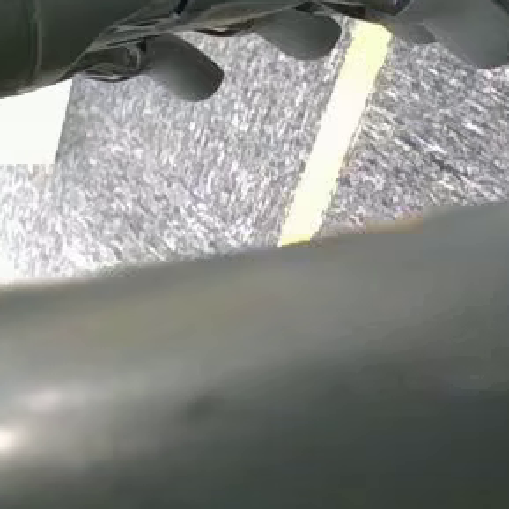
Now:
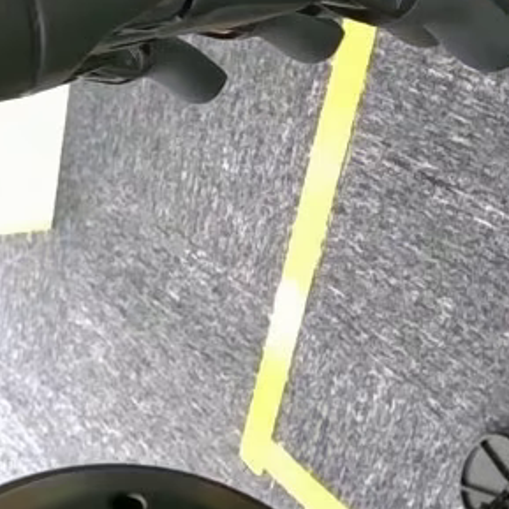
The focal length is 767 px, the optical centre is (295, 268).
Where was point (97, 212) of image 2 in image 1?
[101, 151]
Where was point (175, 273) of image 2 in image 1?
[173, 223]
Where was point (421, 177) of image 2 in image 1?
[430, 159]
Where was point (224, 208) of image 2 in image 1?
[229, 164]
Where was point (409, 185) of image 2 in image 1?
[417, 166]
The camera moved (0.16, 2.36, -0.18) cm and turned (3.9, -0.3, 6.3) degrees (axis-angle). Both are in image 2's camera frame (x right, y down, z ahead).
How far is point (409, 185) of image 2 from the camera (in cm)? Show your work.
Match in image 1: (417, 166)
Lens distortion: small
Corrected for the turn = (417, 166) rotated by (-3.9, 0.3, -6.3) degrees = (411, 206)
Parallax in y = 206 − 185 = 21 px
Pixels from centre = 206 − 268 = -62 px
Depth = (focal length × move down − pixels from centre × move ahead) / parallax = (767 × 2.36 − (-62) × (-0.18)) / 21 = (1810.12 − 11.16) / 21 = 1798.96 / 21 = 85.7 cm
